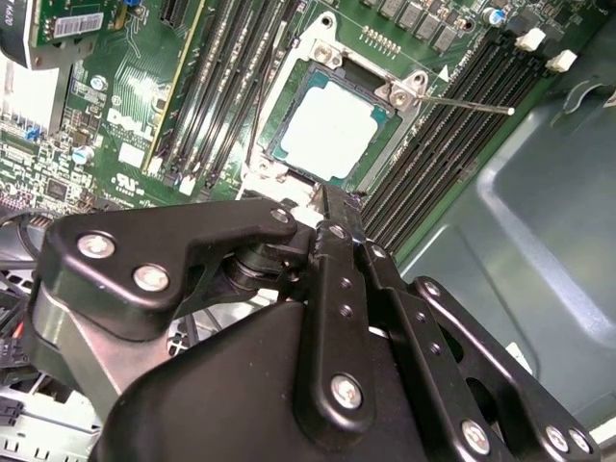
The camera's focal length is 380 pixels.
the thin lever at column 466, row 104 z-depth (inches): 6
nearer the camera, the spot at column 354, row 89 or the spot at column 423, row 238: spot at column 354, row 89
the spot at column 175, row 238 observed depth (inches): 3
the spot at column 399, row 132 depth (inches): 8
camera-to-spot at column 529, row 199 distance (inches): 7
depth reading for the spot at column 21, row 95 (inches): 8
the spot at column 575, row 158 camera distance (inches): 7
